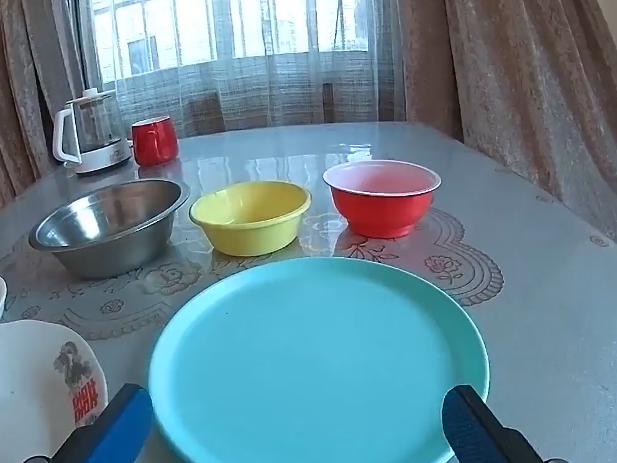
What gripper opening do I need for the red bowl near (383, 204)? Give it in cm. 9.3 centimetres
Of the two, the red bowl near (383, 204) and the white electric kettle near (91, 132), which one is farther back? the white electric kettle
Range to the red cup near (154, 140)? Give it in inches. 25.7 inches
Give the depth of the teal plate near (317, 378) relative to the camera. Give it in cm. 22.1 centimetres
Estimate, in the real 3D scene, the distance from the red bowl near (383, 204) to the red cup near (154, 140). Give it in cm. 51.2 centimetres
